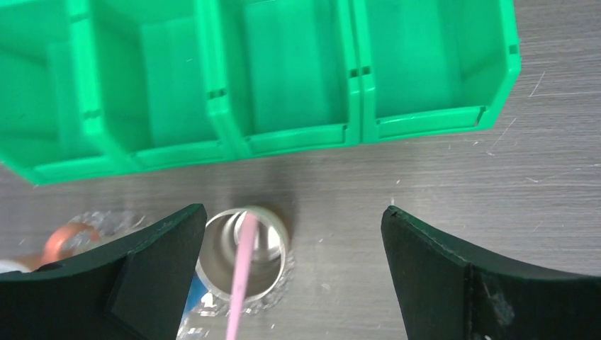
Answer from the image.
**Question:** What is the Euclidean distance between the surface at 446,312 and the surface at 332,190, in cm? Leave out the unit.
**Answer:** 24.6

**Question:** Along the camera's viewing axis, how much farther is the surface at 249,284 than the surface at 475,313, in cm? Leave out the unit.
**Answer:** 22.6

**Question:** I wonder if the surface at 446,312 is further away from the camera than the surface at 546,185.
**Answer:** no

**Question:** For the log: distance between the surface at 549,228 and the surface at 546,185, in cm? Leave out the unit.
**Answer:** 4.3

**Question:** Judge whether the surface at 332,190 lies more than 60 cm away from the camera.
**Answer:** no

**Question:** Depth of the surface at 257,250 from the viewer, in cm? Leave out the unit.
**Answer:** 34.0

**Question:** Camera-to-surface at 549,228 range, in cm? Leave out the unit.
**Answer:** 30.5

